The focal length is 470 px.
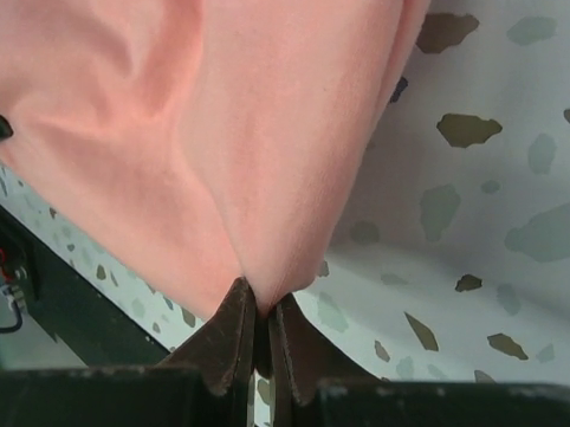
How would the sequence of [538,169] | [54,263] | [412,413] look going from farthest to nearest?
[54,263] → [538,169] → [412,413]

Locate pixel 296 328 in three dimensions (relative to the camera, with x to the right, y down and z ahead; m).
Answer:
(0.002, 0.024, 0.098)

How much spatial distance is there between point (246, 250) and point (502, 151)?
0.083 m

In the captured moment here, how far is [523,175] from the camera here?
0.141 m

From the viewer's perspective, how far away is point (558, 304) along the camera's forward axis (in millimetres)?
146

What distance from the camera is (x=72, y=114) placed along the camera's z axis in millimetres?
218

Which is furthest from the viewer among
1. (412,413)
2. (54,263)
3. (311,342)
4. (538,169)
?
(54,263)

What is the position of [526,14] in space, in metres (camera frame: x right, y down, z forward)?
(0.064, -0.053, 0.127)

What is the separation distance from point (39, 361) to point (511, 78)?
0.618 meters

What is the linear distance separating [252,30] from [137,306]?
0.805 ft

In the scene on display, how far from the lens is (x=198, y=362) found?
0.079 meters

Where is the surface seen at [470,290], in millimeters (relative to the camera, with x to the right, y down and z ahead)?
(65, 27, 164)

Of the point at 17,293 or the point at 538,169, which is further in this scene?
the point at 17,293

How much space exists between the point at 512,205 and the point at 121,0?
17.7 centimetres

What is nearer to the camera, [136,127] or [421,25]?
[421,25]

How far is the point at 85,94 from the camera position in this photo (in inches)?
8.45

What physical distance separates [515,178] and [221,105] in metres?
0.100

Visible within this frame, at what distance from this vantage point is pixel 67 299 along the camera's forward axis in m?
0.427

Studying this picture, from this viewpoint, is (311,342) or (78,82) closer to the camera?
(311,342)

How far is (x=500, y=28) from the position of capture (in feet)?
0.434

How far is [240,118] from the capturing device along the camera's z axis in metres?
0.162

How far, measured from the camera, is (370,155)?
17.3 centimetres

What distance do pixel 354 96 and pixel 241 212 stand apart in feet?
0.166
